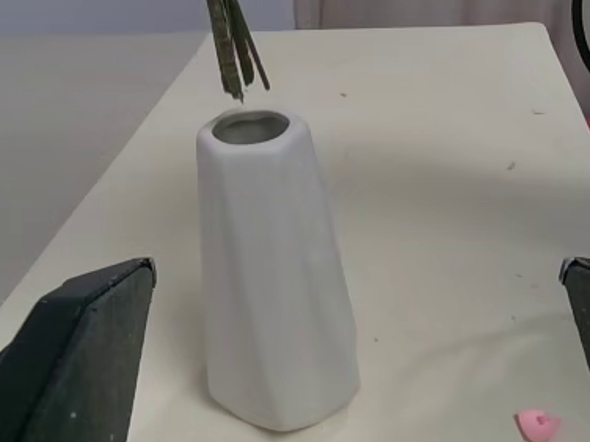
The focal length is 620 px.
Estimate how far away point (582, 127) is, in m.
0.499
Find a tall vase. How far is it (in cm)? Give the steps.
Position in the image: (278, 315)
Edge pixels: (264, 110), (287, 430)
Apparent size = √((287 - 264)² + (430 - 110)²) = 321 px
True size ≈ 14.2 cm
Depth = focal length · true size / apparent size = 620 · 14.2 / 321 = 27.4 cm
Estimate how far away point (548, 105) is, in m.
0.536
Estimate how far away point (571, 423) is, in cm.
27.9
